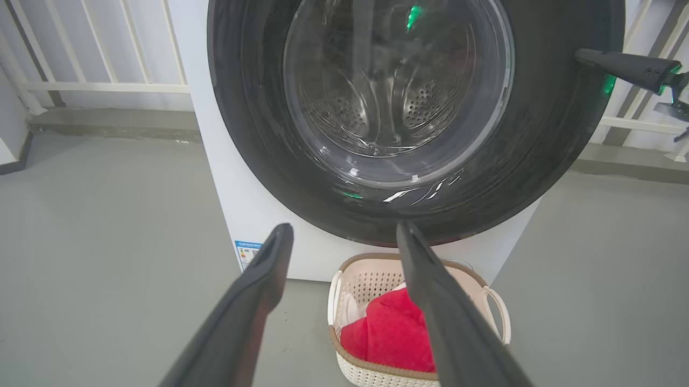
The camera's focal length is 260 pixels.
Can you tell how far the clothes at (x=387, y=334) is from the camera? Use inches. About 18 inches
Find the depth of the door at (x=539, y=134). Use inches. About 15 inches
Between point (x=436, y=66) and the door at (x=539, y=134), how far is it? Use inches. About 7 inches
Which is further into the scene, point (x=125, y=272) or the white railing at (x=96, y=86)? The white railing at (x=96, y=86)
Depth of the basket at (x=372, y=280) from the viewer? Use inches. About 22 inches
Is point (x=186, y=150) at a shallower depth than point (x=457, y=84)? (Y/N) N
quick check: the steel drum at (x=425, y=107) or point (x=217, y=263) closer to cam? The steel drum at (x=425, y=107)
